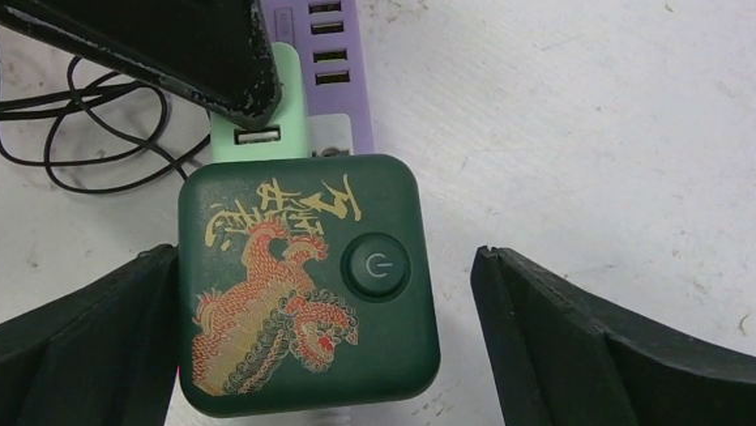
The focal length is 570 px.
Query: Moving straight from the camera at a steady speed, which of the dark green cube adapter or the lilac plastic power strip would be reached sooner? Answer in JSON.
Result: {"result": "the dark green cube adapter"}
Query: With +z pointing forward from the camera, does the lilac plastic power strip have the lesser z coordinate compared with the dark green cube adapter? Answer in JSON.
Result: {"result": "no"}
